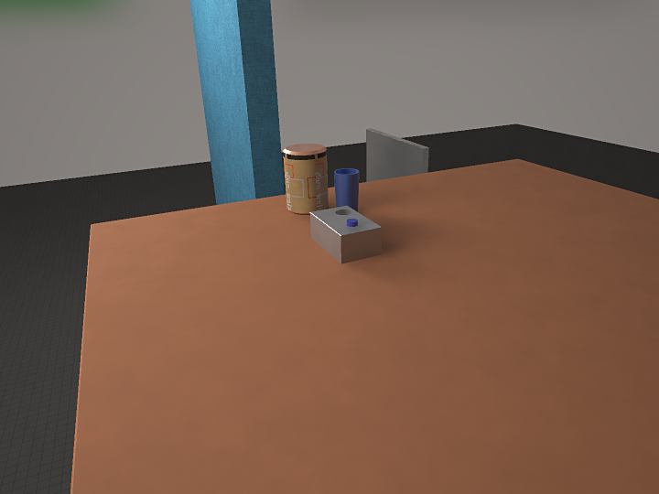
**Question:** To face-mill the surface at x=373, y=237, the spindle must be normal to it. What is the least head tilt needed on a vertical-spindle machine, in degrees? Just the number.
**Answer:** 90

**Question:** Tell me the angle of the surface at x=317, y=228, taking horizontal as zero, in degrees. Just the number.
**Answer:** 90

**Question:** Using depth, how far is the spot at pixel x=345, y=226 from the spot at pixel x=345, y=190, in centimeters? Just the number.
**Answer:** 16

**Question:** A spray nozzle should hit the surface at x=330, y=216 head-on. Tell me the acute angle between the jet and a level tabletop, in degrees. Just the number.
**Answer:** 89

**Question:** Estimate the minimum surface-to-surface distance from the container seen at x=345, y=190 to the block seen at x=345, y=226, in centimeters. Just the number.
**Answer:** 7

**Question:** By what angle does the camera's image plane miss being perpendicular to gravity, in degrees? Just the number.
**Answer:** 66

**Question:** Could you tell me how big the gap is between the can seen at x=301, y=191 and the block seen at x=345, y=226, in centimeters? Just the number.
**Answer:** 9

